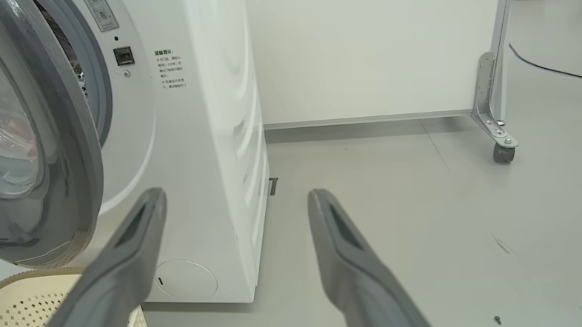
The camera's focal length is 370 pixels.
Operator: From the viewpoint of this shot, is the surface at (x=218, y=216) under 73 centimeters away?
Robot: yep
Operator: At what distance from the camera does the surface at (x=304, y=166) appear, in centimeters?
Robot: 110.0 centimeters
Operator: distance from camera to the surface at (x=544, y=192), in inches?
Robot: 35.8 inches
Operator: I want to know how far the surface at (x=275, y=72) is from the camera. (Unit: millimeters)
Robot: 1056 millimeters
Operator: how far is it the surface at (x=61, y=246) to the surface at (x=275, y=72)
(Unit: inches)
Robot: 30.7 inches
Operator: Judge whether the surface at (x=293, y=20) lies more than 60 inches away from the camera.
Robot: nope
